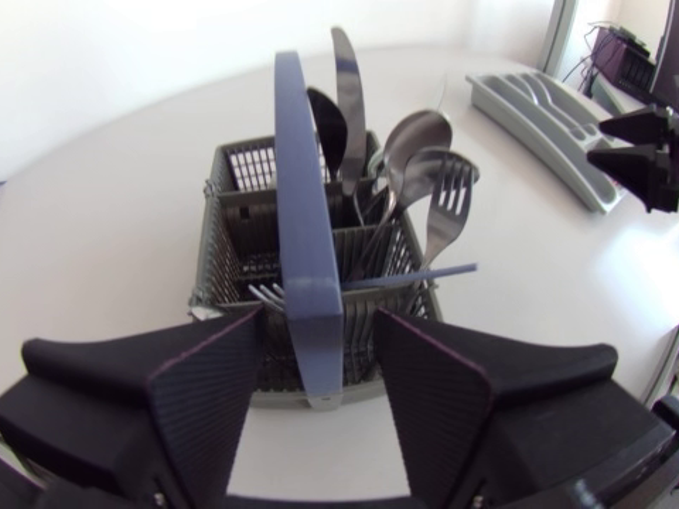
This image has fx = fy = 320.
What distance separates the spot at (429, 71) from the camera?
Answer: 0.627 metres.
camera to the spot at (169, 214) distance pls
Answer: Close to 0.377 metres.
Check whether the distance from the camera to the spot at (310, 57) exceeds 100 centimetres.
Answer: nope
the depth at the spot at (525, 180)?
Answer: Roughly 0.430 metres from the viewpoint.
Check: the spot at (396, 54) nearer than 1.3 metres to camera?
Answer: yep
